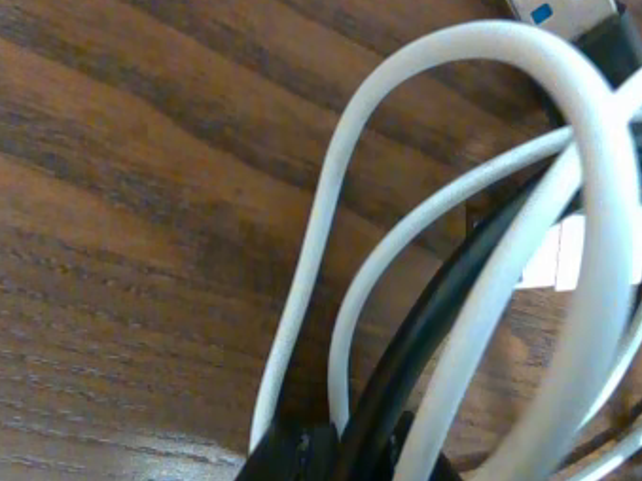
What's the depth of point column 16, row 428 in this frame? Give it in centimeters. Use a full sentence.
Along the camera's viewing axis, point column 16, row 428 is 8.4 cm out.
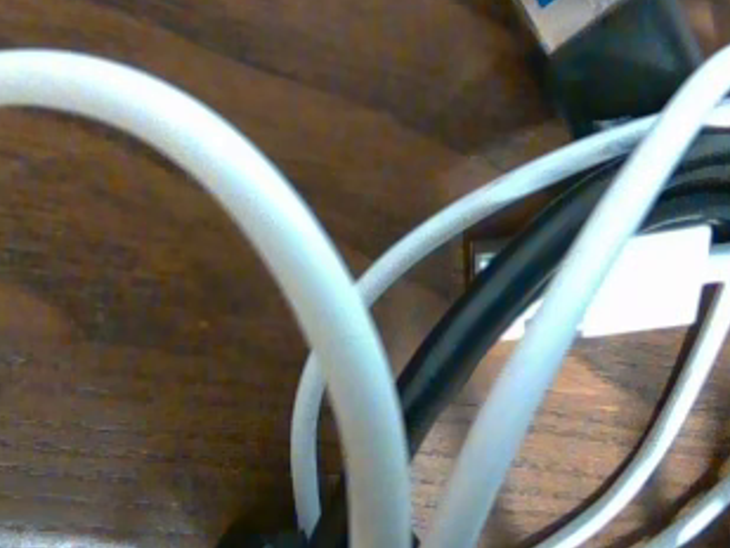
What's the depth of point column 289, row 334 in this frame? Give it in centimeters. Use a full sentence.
Along the camera's viewing axis, point column 289, row 334 is 8.6 cm out.
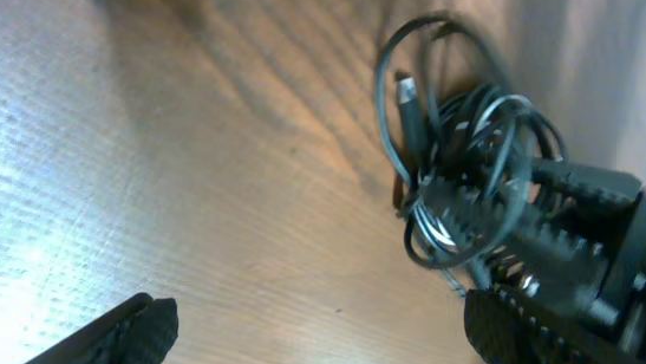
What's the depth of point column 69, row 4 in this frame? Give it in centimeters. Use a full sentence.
Along the camera's viewing axis, point column 69, row 4 is 13.0 cm out.
